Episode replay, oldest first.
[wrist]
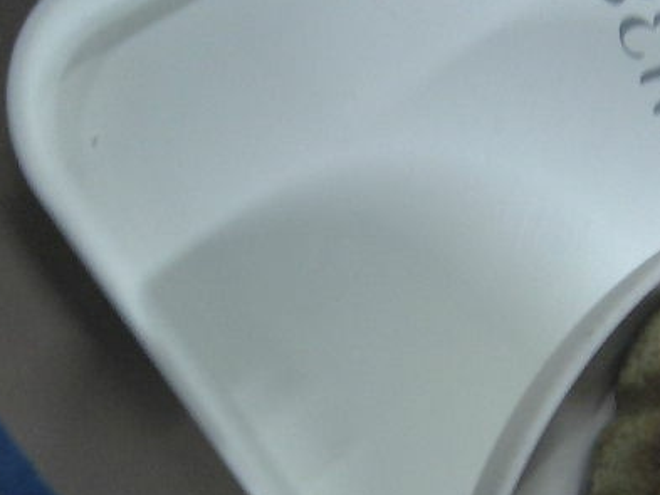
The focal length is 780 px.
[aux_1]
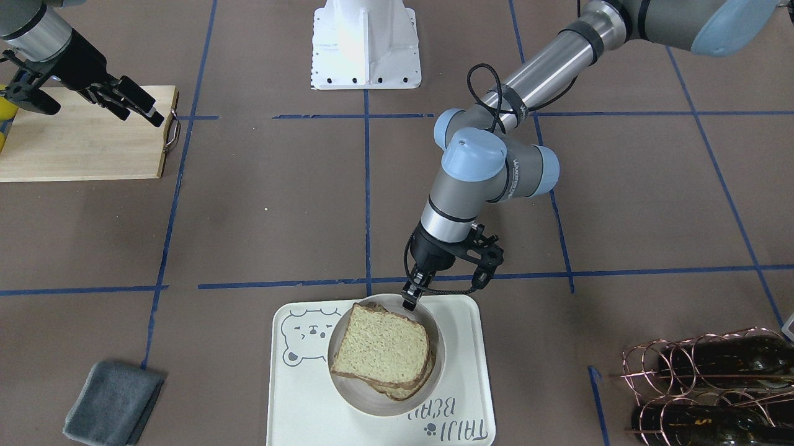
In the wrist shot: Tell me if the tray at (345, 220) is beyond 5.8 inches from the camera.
yes
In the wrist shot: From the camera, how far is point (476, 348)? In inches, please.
9.1 inches
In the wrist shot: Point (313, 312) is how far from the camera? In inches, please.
8.2 inches
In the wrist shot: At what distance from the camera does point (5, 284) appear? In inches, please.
7.0 inches
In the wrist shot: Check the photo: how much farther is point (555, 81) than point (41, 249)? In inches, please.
2.6 inches
